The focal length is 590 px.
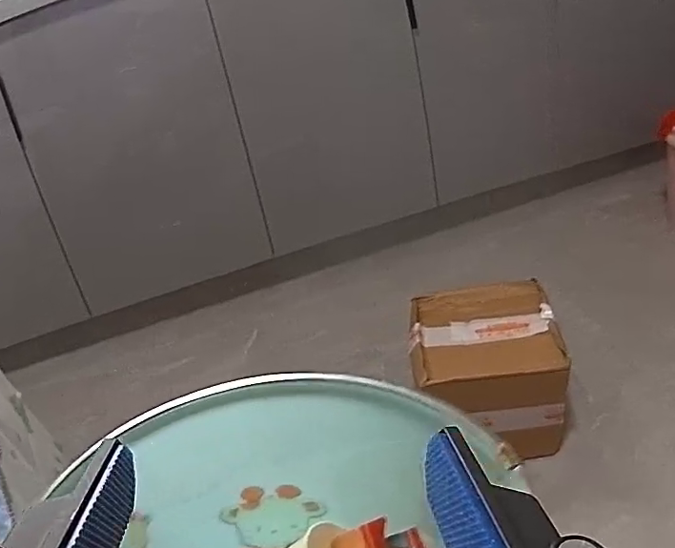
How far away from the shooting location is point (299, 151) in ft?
3.962

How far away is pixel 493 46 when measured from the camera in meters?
1.241

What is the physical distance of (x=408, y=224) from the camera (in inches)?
54.08

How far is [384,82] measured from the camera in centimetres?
119.9

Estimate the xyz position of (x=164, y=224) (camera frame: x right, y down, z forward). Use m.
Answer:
(-0.355, -0.104, 1.178)

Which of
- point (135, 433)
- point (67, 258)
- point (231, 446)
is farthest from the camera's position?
point (67, 258)

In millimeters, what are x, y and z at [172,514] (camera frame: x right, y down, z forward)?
(-86, 128, 286)

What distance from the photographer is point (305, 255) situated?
132.6 cm

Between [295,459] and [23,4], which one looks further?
[23,4]

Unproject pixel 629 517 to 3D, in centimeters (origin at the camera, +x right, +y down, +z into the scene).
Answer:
(40.4, 32.1, 67.8)

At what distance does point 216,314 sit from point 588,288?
79.9 centimetres

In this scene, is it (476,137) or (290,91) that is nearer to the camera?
(290,91)

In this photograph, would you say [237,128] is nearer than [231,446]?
No

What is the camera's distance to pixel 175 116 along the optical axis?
1.089 metres

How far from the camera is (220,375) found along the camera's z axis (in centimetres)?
110.7

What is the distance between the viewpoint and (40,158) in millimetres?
1028

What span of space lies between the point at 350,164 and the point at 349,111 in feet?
0.382

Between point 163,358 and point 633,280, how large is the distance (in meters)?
0.994

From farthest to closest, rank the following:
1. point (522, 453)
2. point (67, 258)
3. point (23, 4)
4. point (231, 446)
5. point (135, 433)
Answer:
point (67, 258)
point (23, 4)
point (522, 453)
point (231, 446)
point (135, 433)

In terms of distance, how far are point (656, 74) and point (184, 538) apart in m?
1.671

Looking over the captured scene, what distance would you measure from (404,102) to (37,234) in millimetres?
822

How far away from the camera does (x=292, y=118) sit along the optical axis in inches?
46.11

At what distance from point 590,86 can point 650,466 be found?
100.5cm
